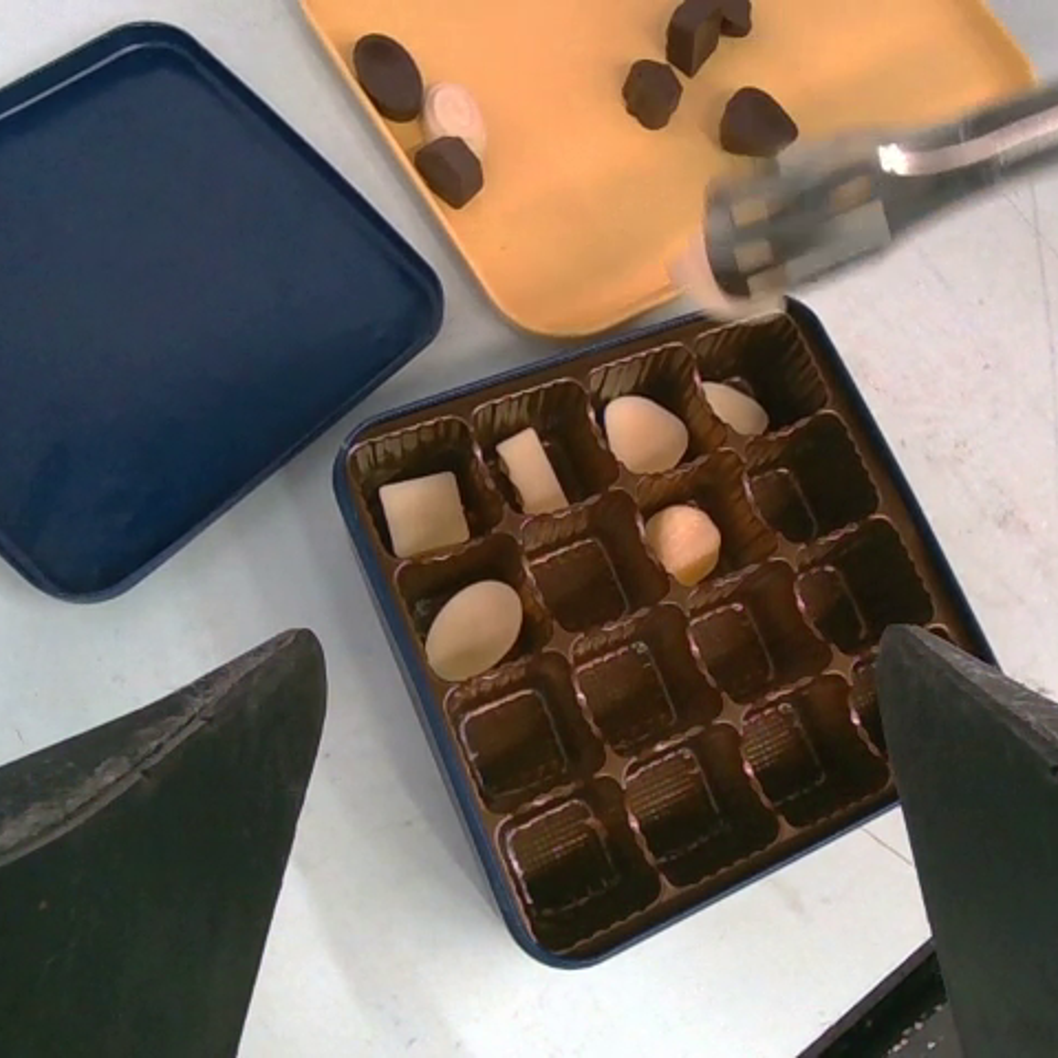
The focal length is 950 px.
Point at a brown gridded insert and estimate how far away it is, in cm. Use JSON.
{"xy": [666, 750], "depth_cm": 32.3}
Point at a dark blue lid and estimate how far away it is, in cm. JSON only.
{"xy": [102, 296], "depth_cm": 36.0}
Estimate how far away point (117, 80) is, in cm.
38.6
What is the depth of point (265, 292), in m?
0.372
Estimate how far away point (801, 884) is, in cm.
34.8
